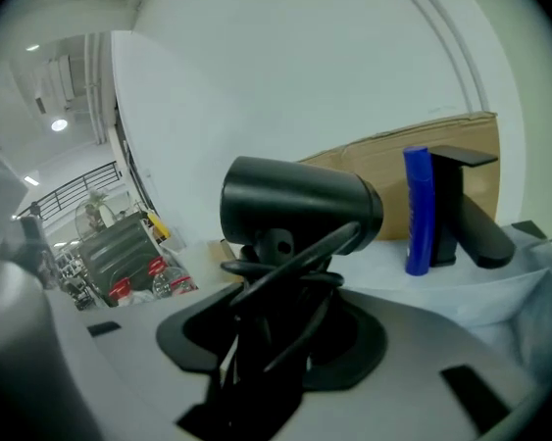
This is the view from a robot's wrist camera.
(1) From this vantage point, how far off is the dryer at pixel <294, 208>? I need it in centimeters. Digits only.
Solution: 10.1
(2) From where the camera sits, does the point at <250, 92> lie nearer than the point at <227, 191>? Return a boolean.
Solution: False
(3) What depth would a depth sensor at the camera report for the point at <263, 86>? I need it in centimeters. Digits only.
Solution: 27.8
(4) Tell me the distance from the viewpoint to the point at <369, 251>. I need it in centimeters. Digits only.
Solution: 26.5
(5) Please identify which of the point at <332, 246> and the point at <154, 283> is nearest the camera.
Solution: point at <332, 246>
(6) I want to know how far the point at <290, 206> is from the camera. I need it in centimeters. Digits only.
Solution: 10.0
